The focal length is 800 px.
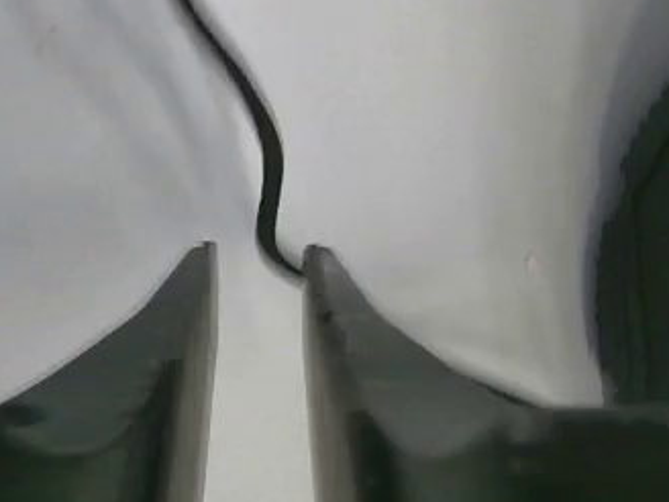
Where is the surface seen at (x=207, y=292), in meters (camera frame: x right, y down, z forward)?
(-0.020, 0.006, 0.121)

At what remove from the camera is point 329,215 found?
191 millimetres

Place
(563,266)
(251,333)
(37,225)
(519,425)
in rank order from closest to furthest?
(519,425), (37,225), (251,333), (563,266)

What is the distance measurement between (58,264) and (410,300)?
0.087 meters

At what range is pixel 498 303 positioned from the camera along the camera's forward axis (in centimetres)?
21.6

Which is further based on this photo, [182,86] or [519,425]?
[182,86]

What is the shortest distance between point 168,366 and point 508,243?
13.7cm

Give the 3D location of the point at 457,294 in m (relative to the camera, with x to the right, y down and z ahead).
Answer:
(0.031, 0.011, 0.210)

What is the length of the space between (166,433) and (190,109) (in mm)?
117

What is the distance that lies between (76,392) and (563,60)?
0.516 feet

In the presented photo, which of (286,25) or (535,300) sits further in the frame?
(535,300)

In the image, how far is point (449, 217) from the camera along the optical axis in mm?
202

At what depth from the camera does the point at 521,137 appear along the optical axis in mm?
202

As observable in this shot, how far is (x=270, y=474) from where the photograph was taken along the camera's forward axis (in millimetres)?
209

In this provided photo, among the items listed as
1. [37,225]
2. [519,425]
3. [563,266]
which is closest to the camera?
[519,425]

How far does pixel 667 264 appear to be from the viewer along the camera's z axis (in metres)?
0.197

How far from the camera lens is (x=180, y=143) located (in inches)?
6.83

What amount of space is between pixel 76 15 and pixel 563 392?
0.538 feet

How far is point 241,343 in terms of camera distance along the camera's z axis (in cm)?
19.5

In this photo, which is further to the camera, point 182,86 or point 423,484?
point 182,86

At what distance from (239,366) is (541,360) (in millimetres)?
85

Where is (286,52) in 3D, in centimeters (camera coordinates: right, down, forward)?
(-1.1, -4.4, 17.5)

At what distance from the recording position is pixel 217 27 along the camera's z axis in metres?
0.168
